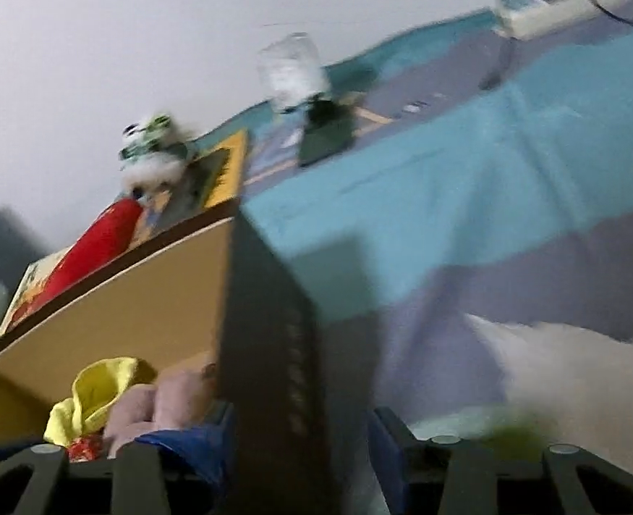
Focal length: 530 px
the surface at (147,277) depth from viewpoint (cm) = 41.6
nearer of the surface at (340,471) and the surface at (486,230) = surface at (340,471)
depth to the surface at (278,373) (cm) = 30.2
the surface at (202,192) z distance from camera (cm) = 66.9
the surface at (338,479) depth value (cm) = 29.2
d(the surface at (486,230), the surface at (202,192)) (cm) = 39.9
